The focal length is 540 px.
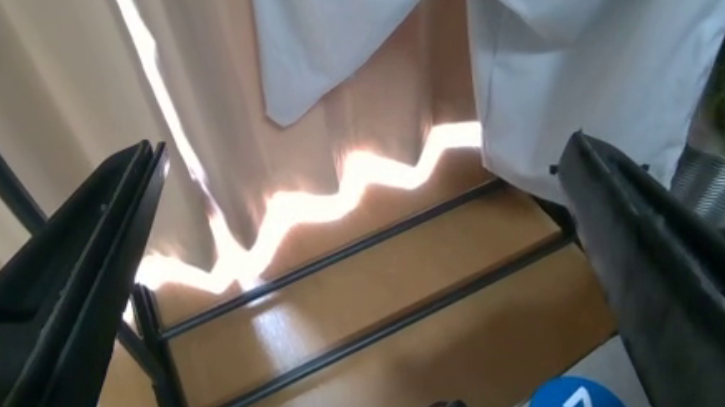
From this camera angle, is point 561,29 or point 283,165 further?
point 283,165

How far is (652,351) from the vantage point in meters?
0.129

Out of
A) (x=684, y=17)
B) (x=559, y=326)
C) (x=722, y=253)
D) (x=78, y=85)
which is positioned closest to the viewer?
(x=722, y=253)

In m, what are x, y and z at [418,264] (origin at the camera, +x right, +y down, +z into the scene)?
(0.098, 0.109, 0.997)

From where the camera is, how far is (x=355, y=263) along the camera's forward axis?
39.47 inches

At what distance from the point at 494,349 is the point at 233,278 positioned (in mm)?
464

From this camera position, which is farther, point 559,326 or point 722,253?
point 559,326

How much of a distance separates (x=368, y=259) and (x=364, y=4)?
52.6cm

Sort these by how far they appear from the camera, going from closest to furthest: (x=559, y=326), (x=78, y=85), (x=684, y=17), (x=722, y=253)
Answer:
(x=722, y=253) < (x=684, y=17) < (x=78, y=85) < (x=559, y=326)

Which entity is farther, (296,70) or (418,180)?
(418,180)

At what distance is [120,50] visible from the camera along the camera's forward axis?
0.622 m

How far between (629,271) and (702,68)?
0.506 meters

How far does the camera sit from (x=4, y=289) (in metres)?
0.104

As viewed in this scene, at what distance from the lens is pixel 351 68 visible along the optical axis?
69.3cm

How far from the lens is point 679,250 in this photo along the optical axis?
12.3cm

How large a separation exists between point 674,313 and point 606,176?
40mm

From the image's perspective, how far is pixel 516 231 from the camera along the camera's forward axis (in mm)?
1030

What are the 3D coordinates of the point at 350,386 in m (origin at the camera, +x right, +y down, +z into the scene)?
(-0.021, 0.285, 0.865)

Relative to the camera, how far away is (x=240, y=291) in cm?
97.9

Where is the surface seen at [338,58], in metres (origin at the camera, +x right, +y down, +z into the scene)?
(-0.031, -0.180, 0.670)

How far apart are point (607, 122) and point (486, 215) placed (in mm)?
457

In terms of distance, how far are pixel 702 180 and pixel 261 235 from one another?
698mm

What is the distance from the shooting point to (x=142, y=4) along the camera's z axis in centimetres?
59.7
